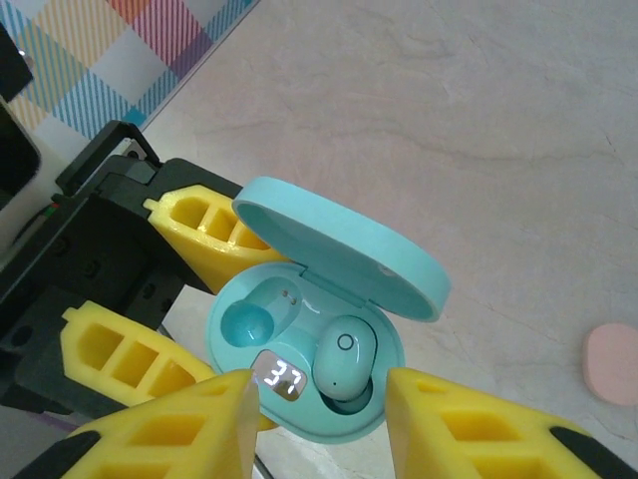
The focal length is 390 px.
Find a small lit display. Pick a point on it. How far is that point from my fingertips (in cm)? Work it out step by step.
Where the fingertips would meet: pixel (320, 388), depth ≈ 9.3 cm
Small lit display: pixel (279, 379), depth ≈ 10.4 cm
Forward = object depth − fingertip depth = 10.4 − 9.3 = 1.1 cm
Right of the fingertips ≈ -1.1 cm
Down from the fingertips ≈ 0.2 cm
Total distance = √(forward² + right² + down²) = √(1.1² + (-1.1)² + 0.2²) = 1.6 cm
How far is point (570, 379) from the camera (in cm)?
31.5
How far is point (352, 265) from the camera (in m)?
0.111
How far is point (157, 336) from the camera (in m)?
0.109
